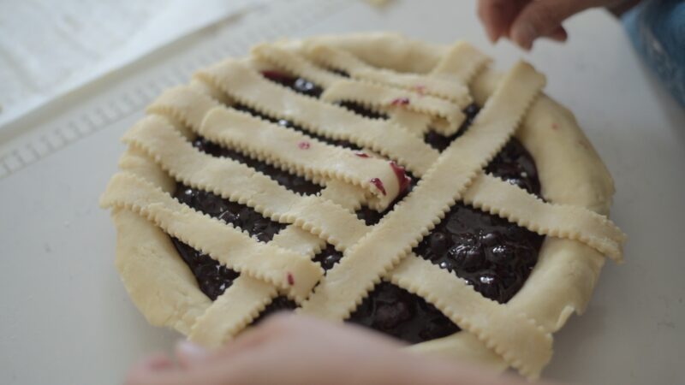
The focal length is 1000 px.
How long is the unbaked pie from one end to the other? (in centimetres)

26.4 centimeters

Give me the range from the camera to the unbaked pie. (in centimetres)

51.6 centimeters

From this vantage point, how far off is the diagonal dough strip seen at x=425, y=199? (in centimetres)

51.8 centimeters

